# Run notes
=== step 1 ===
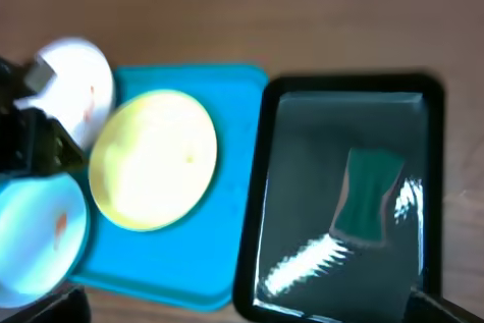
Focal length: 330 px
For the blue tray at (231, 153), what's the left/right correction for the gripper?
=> Left 0.7 inches.
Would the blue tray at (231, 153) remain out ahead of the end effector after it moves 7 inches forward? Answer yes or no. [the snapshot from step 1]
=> Yes.
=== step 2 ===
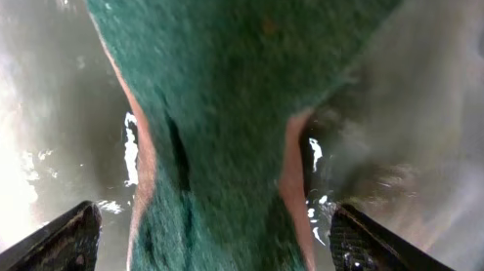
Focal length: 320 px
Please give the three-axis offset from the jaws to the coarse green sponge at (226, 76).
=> Right 0.1 inches; up 1.9 inches; back 0.2 inches.
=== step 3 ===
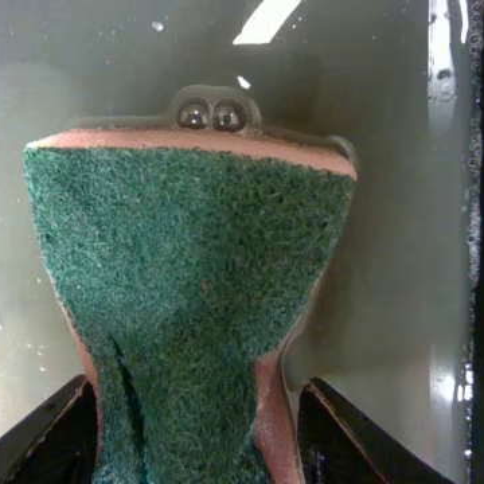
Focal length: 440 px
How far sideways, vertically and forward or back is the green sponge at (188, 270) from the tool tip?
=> Left 0.0 inches; up 1.5 inches; back 0.4 inches.
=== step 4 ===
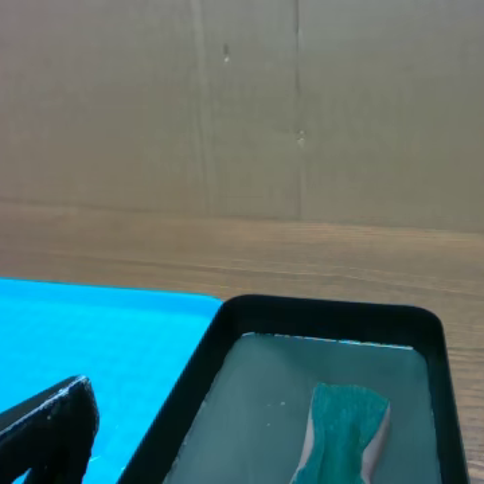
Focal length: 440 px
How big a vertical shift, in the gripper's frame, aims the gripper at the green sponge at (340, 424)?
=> Down 6.0 inches.
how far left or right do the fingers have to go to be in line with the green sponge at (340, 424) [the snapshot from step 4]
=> Right 0.9 inches.
